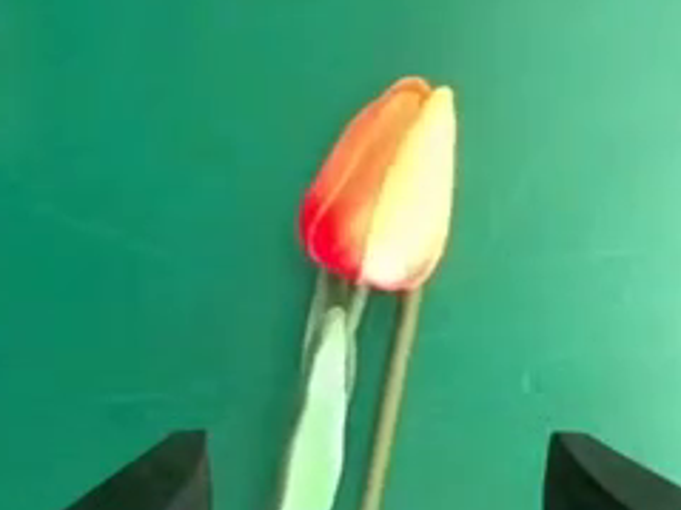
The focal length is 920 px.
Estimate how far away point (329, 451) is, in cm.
22.2
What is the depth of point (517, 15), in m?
0.219
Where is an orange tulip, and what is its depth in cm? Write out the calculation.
Position in the image: (380, 186)
Endpoints: (365, 285), (393, 85)
Span in the image = √((393 - 365)² + (285 - 85)²) = 202 px
Physical span ≈ 4.6 cm
Distance from the camera = focal length · physical span / span in the image = 920 · 4.6 / 202 = 21.0 cm
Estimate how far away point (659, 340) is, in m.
0.213
